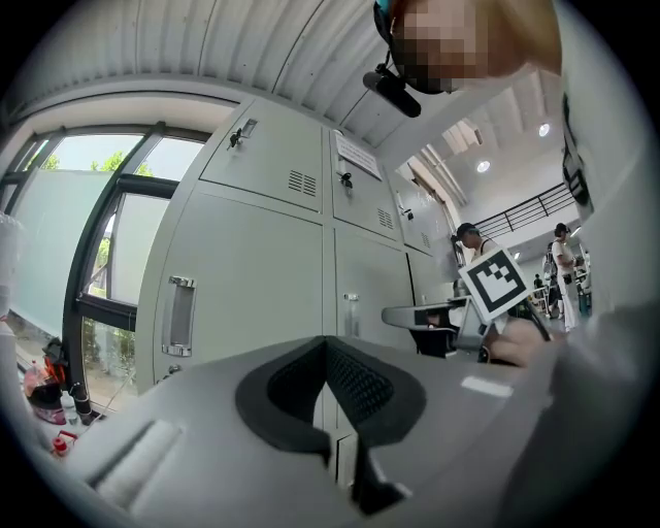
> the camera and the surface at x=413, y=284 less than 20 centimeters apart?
No.
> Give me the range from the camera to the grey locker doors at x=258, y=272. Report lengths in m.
Around 0.233 meters.
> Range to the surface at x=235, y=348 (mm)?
Around 183 millimeters.
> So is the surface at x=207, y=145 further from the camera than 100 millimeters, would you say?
Yes.
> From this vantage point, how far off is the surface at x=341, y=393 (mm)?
Around 79 millimeters.
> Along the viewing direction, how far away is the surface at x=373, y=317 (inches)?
Around 13.0 inches.
